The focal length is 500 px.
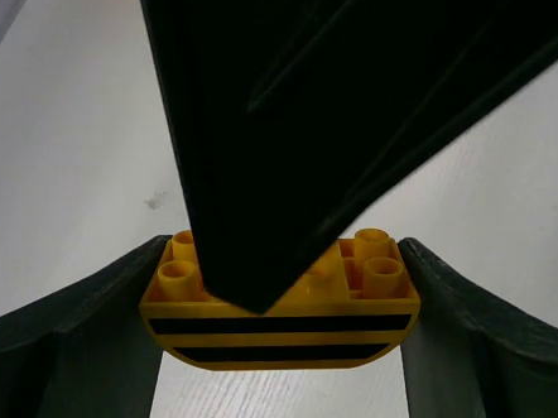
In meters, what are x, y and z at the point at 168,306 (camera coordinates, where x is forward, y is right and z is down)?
(0.108, -0.024, 0.021)

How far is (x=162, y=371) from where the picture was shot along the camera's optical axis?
0.391 meters

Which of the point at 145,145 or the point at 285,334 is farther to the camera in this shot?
the point at 145,145

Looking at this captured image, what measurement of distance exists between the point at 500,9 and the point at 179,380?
375 millimetres

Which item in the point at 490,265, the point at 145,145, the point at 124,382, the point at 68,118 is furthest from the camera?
the point at 68,118

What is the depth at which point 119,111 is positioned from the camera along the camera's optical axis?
46.2 cm

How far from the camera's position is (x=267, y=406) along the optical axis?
363 millimetres

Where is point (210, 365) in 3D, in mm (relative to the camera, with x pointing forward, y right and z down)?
(118, -16, 37)

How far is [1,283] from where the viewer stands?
0.450 m

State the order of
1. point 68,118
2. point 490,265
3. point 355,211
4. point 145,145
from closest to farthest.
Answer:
1. point 355,211
2. point 490,265
3. point 145,145
4. point 68,118

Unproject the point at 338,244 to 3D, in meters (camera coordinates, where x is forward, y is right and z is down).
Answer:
(0.126, 0.015, 0.009)

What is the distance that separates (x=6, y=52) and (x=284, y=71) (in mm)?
560

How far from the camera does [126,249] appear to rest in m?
0.425

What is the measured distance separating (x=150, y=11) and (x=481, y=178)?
0.345 meters

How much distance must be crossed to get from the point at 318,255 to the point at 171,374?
345 millimetres

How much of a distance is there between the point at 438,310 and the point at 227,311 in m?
0.044

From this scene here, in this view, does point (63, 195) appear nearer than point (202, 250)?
No

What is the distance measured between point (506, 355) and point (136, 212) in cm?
39.7

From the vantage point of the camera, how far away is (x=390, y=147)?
0.069m

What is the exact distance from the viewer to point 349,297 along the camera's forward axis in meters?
0.108

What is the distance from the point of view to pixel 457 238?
355 mm

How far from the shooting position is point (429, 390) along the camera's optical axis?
0.338 feet

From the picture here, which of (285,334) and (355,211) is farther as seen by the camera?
(285,334)
